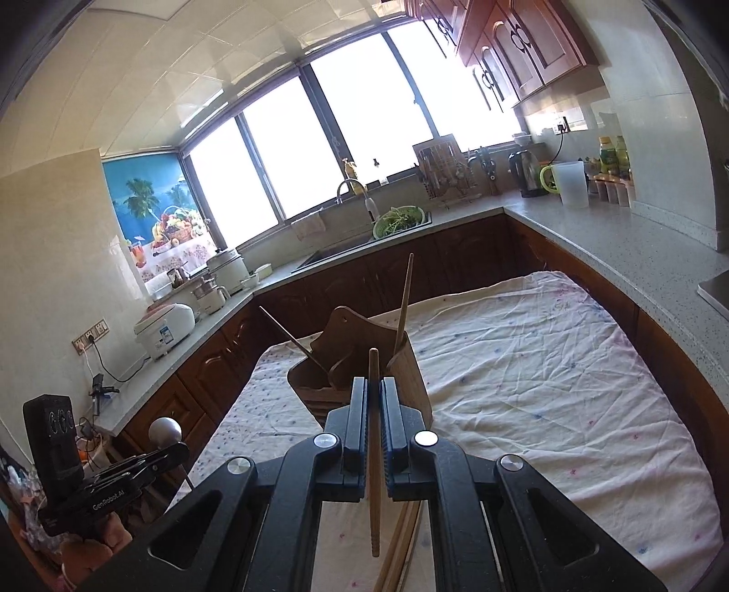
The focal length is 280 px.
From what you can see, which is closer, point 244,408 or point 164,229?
point 244,408

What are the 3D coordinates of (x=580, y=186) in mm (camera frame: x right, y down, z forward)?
(718, -429, 685)

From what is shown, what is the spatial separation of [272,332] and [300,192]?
1.109m

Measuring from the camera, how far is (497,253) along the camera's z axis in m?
1.206

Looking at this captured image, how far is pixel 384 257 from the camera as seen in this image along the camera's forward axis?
4.371 ft

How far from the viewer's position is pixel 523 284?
1.763 ft

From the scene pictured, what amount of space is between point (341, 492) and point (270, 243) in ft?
7.149

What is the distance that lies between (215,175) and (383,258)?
1.838 m

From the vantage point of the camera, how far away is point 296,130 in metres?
1.757

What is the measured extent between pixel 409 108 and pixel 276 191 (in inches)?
47.29

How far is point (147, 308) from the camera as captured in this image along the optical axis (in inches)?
53.13

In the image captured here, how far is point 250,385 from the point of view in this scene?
2.139ft

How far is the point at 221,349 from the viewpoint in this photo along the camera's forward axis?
125.2 centimetres

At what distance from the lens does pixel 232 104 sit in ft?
5.364

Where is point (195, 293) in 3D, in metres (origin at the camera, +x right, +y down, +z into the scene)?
(-1.072, -0.121, 1.480)

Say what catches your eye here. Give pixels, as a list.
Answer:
- wooden chopstick [374, 456]

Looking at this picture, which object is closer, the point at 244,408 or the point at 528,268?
the point at 244,408

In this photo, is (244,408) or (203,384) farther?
(203,384)
